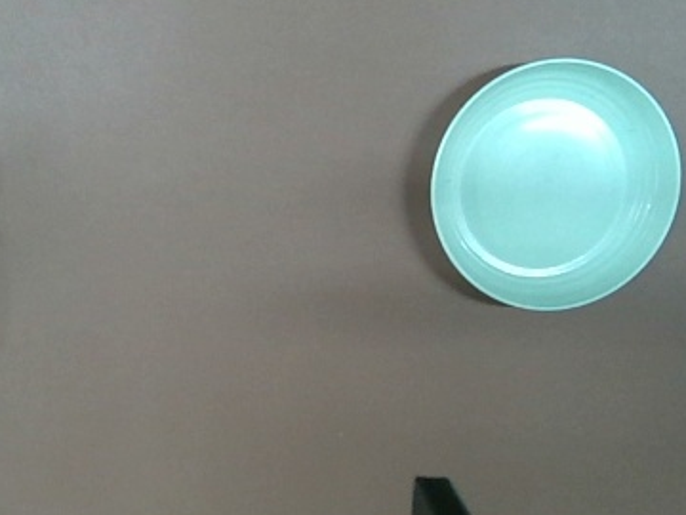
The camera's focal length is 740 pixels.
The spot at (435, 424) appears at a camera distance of 0.66 meters.
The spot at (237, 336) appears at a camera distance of 0.62 meters.
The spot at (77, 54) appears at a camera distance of 0.55 meters.
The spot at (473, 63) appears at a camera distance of 0.60 meters.
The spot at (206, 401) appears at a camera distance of 0.62 meters.
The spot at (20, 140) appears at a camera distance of 0.56 meters.
